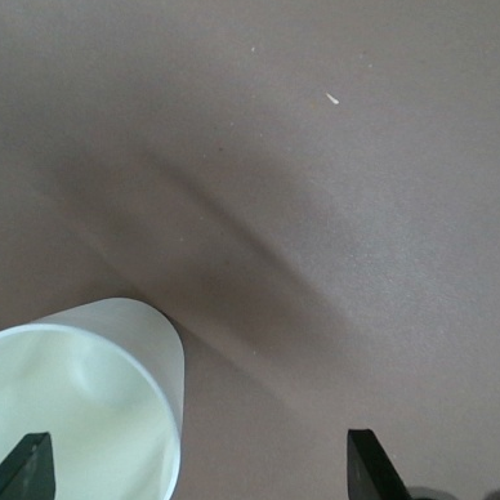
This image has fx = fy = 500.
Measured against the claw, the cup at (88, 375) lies left.
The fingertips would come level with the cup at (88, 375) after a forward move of 7 centimetres.
